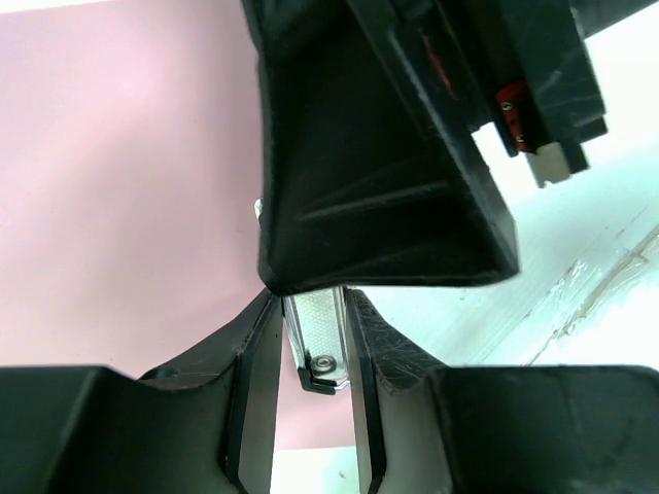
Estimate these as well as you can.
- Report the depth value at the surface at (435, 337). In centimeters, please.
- 22.2 centimeters
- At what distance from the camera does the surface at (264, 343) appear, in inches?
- 4.1 inches
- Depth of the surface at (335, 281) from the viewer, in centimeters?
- 11.6 centimeters
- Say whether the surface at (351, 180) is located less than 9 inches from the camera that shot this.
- yep
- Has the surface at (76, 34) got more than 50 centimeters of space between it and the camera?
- nope
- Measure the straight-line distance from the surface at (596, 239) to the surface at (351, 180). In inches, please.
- 7.4 inches
